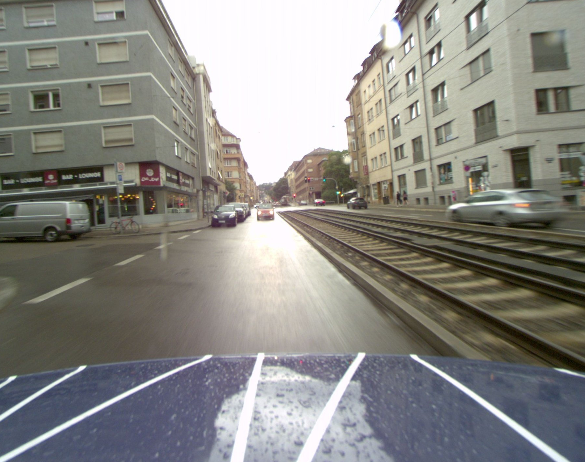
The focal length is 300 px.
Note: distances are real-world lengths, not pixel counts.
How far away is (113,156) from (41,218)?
6.42 metres

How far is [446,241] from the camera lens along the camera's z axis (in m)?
11.0

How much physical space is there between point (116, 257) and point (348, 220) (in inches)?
574

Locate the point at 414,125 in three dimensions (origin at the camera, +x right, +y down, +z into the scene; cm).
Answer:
(1244, -1108, 3167)

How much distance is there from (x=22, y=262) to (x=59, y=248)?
2.86 m

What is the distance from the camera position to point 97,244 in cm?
1274

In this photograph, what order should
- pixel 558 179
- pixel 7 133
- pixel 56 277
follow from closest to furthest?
pixel 56 277
pixel 7 133
pixel 558 179

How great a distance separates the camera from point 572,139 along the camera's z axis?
20.1 m

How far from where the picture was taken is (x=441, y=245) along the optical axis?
9800 millimetres

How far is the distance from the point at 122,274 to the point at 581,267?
1007cm

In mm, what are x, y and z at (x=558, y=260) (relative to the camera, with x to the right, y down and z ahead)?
(5812, 618, 7366)

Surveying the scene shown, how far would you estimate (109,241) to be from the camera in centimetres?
1376

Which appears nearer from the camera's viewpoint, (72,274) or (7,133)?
(72,274)

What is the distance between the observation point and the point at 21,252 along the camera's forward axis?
10614 millimetres

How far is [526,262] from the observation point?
22.7ft

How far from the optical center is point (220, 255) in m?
9.59

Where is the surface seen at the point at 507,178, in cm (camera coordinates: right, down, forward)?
(1402, -355, 2109)

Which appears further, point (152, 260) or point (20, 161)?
point (20, 161)

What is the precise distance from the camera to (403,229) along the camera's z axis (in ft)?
48.9

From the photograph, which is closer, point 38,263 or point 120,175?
point 38,263

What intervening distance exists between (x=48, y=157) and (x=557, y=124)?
106 ft

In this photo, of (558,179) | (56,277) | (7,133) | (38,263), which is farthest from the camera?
(558,179)

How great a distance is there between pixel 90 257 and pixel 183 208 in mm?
15047
